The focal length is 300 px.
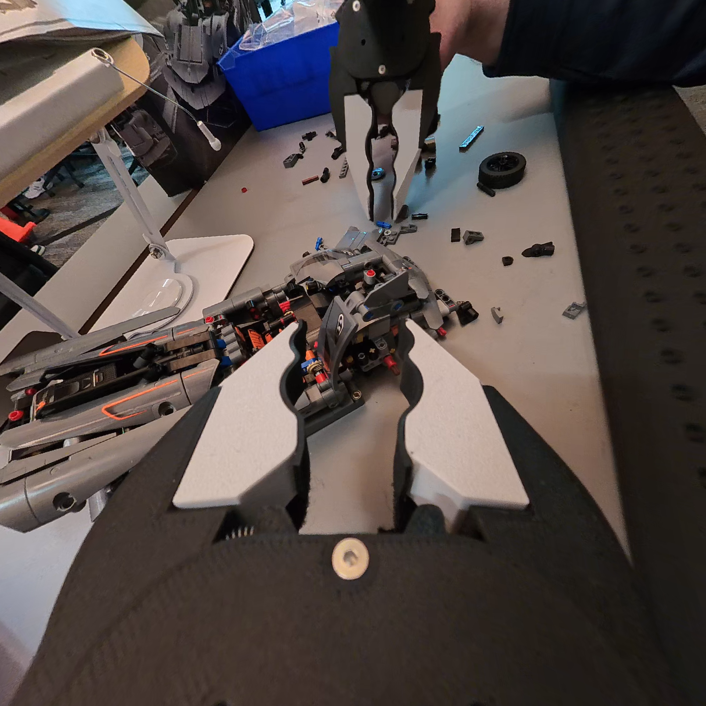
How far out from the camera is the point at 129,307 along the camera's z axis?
1.152ft

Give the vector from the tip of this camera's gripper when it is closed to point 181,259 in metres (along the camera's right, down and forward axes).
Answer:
(-0.219, -0.104, 0.227)

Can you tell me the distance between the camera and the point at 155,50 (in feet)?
1.304

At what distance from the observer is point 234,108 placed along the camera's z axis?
53.6cm

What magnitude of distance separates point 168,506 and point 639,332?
0.242 m

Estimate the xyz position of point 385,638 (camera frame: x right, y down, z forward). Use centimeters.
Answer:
(0.4, 4.0, 4.1)

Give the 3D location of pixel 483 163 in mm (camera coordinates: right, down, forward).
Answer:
(135, -197, 307)

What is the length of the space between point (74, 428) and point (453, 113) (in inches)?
20.77

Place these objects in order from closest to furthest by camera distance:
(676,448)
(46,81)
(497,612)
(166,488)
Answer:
(497,612) → (166,488) → (676,448) → (46,81)

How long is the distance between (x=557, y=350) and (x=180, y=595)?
232 millimetres

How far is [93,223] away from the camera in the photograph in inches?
90.24

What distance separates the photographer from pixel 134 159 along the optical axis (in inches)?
106.72

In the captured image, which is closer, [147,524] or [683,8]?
[147,524]

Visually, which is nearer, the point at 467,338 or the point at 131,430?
the point at 131,430

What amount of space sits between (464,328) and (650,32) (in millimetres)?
314

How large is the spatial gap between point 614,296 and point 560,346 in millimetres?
45

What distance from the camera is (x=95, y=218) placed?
2334 mm

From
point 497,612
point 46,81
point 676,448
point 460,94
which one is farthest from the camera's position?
point 460,94

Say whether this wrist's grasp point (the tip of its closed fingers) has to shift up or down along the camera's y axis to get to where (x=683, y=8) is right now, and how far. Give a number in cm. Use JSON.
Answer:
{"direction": "up", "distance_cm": 26.7}

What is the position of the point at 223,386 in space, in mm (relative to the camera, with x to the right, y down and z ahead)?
(-40, 10, 92)

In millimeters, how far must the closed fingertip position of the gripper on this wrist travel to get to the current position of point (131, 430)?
136

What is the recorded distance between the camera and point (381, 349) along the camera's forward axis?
19.6cm

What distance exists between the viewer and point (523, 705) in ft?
0.119

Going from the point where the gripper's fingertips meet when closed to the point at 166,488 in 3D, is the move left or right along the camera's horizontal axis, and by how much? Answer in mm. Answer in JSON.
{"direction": "left", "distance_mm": 40}

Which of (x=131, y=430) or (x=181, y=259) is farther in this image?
(x=181, y=259)

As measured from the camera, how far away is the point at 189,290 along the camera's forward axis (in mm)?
330

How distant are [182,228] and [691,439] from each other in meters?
0.548
